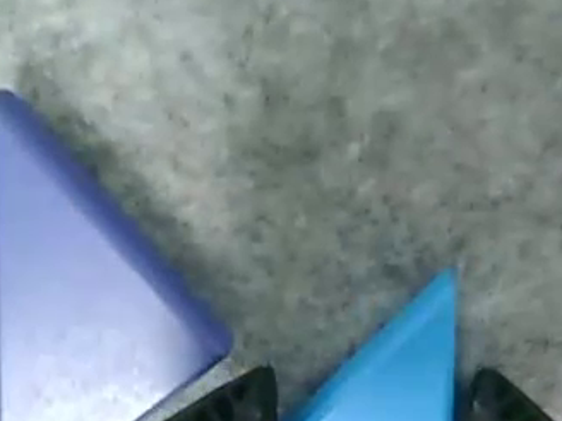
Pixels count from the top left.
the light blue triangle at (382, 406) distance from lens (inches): 4.4
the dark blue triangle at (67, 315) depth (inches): 4.5
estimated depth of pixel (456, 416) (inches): 4.7
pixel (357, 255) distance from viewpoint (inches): 4.5
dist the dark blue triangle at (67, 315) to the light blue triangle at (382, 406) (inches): 1.9
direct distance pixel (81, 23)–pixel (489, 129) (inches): 2.3
